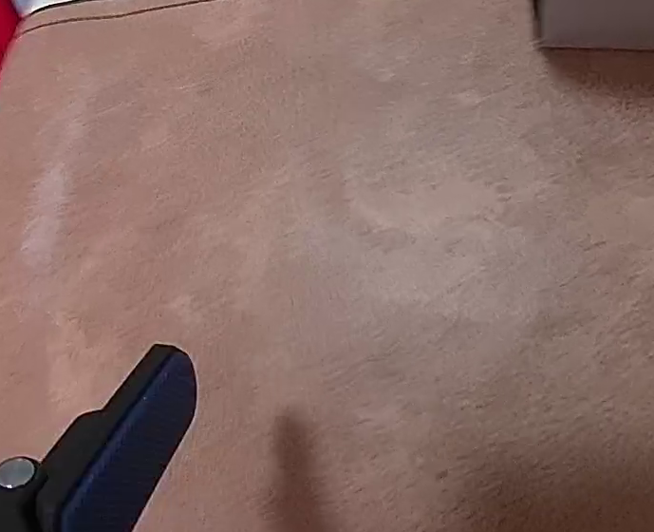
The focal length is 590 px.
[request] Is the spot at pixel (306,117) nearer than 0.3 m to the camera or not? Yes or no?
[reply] Yes.
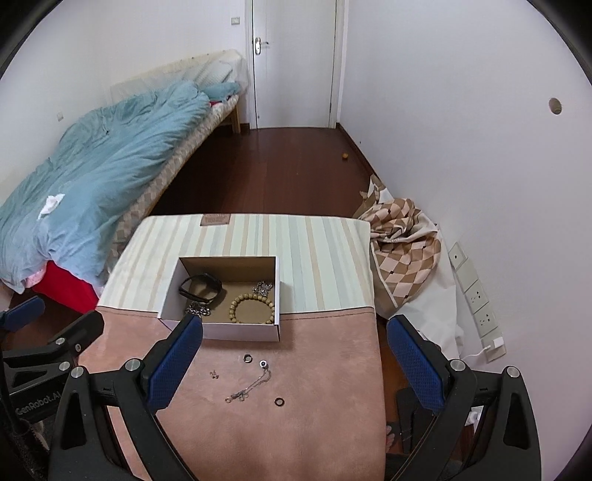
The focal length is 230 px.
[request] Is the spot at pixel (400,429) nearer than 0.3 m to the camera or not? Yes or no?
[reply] No.
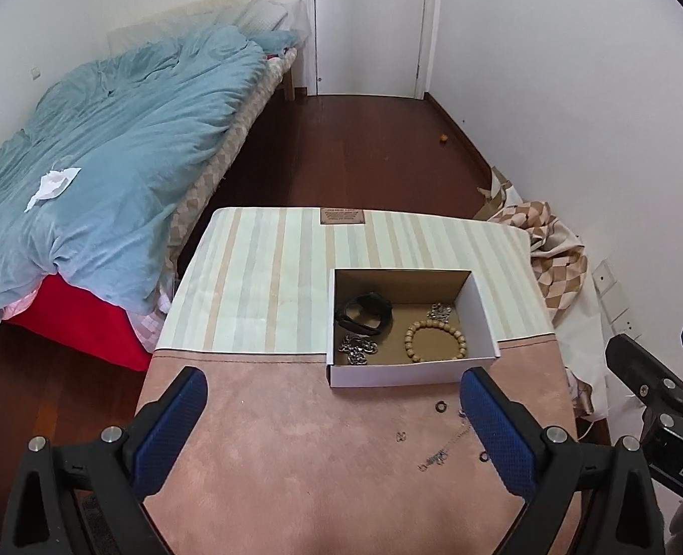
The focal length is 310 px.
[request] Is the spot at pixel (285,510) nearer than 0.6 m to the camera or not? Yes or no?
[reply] Yes.
